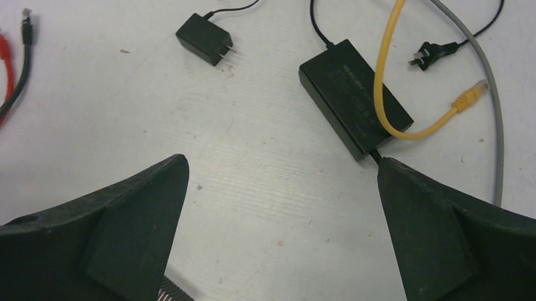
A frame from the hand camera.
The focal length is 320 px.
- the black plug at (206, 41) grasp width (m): 0.04
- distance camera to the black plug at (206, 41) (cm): 34
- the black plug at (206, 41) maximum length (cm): 5
